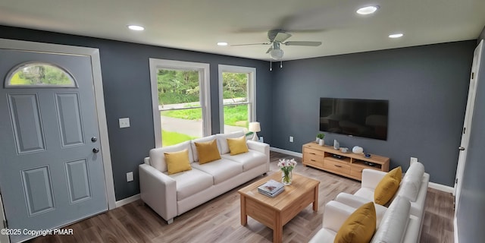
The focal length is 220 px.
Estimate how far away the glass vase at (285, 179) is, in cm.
289.6
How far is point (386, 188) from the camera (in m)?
2.148
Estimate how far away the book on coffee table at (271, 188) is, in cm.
269.7
